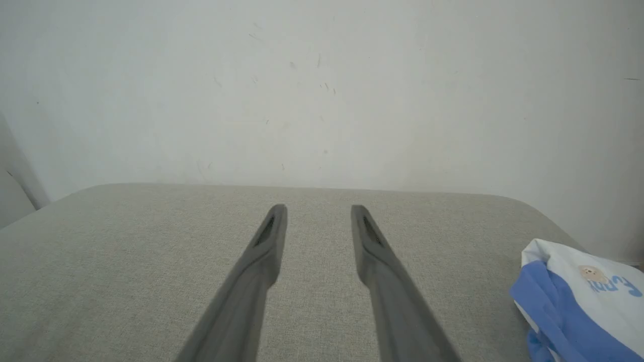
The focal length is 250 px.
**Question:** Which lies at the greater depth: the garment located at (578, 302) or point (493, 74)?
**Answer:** Point (493, 74)

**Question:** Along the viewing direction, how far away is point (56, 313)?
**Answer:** 25.4 centimetres

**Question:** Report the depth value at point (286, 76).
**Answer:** 59.0 centimetres

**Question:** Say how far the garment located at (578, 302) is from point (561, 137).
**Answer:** 53.5 centimetres

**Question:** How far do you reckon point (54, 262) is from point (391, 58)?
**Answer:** 67.2 centimetres

